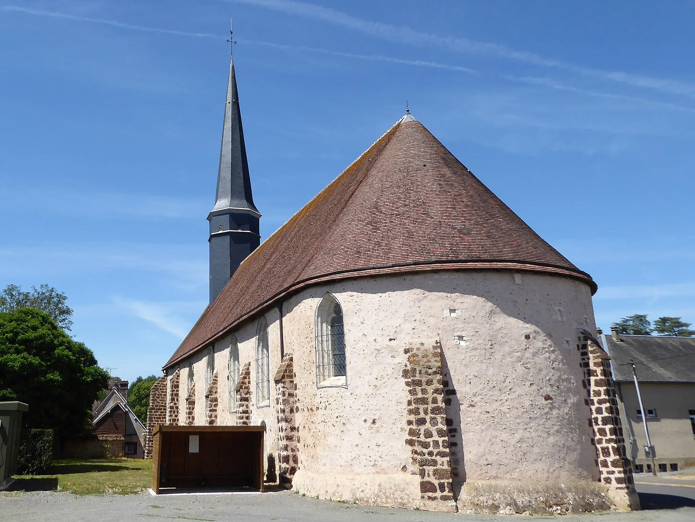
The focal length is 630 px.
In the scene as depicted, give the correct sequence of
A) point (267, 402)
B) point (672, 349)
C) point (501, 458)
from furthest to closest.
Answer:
point (672, 349)
point (267, 402)
point (501, 458)

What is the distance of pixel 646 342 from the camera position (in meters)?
31.8

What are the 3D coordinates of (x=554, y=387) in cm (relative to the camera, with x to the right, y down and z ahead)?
(446, 273, 1351)

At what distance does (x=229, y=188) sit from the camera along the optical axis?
1289 inches

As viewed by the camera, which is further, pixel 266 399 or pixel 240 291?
pixel 240 291

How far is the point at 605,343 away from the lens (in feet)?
97.0

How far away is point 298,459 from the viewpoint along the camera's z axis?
49.3 feet

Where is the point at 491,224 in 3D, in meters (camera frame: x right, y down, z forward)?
(3.44, -0.86, 14.98)

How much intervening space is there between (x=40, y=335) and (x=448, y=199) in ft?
63.9

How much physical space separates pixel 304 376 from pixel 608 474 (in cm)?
703

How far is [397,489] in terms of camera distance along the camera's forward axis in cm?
1269

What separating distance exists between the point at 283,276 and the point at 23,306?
35267 mm

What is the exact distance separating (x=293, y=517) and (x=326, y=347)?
4566 mm

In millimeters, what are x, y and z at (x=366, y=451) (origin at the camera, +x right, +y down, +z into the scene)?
(398, 4031, 13273)

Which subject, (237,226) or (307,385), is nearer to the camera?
(307,385)

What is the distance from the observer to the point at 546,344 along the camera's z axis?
13.8 m

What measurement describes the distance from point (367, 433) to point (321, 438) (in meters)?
1.30

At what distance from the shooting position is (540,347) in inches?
539

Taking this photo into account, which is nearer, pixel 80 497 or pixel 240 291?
pixel 80 497

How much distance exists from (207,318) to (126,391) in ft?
99.8

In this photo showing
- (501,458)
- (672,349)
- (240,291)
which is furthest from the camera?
(672,349)

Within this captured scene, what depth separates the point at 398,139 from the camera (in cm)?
1789

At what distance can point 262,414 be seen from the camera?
1767 centimetres
